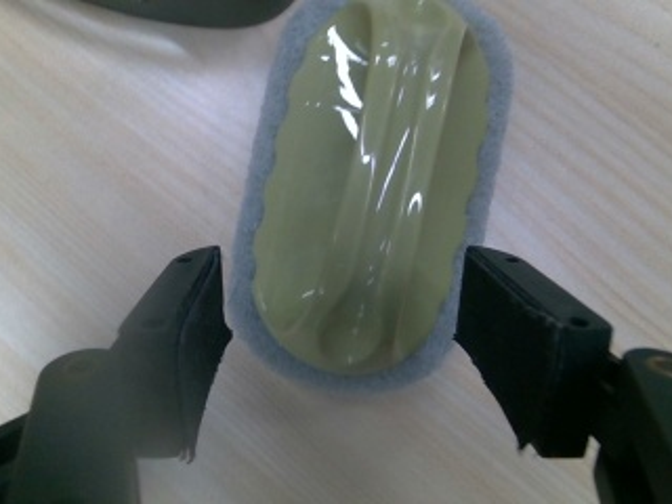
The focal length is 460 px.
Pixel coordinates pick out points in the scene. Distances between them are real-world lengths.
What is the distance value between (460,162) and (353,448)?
11.1 centimetres

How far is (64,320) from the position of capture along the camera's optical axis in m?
0.166

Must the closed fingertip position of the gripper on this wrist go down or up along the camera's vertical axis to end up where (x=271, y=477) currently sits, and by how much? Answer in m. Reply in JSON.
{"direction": "down", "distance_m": 0.080}

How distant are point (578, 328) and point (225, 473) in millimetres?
148

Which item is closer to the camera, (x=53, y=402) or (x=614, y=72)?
(x=53, y=402)

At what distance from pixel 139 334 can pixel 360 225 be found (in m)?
0.061

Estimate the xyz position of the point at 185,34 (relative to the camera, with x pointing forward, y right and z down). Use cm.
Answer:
(16.5, -5.6, -8.1)

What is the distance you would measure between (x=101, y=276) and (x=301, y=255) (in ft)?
0.298

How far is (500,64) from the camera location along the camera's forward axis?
17.0cm

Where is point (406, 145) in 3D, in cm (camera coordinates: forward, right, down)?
(11.3, 1.7, -2.6)

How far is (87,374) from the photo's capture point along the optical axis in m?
0.063

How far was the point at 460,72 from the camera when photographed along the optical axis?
0.140 metres

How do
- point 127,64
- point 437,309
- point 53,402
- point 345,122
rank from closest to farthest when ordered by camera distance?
point 53,402 → point 345,122 → point 437,309 → point 127,64

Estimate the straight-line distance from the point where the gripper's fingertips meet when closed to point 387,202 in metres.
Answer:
0.022

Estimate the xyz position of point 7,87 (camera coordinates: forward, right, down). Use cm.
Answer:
(16.2, -12.4, -6.2)

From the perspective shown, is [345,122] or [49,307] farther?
[49,307]

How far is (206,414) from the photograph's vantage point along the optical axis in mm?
171

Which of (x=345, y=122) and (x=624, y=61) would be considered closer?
(x=345, y=122)

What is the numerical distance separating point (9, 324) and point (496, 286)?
0.174 metres

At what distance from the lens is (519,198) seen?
0.175 m

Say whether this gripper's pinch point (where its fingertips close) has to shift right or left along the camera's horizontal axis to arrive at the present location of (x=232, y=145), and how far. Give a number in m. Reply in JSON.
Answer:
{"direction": "left", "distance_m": 0.039}

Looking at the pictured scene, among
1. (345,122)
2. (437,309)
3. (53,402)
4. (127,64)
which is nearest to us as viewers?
(53,402)

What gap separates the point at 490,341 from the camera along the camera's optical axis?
9.1cm

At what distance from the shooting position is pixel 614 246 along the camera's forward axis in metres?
0.178

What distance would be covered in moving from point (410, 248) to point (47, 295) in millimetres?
136

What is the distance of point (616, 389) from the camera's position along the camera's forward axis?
0.071m

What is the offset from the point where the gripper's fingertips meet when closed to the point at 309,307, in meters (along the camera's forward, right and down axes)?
(0.016, -0.008, 0.009)
